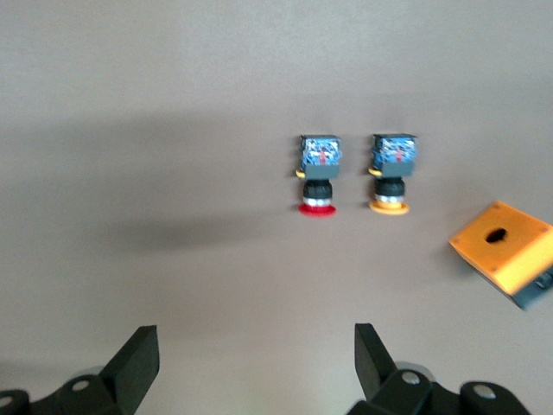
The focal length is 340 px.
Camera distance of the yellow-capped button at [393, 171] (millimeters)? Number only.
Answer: 318
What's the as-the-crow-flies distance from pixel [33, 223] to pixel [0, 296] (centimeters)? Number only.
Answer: 9.6
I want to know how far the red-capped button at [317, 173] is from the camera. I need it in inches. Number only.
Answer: 12.2
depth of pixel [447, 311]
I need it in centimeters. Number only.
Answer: 42.6
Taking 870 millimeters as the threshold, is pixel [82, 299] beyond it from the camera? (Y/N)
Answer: N
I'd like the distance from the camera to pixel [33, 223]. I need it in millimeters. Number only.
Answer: 324
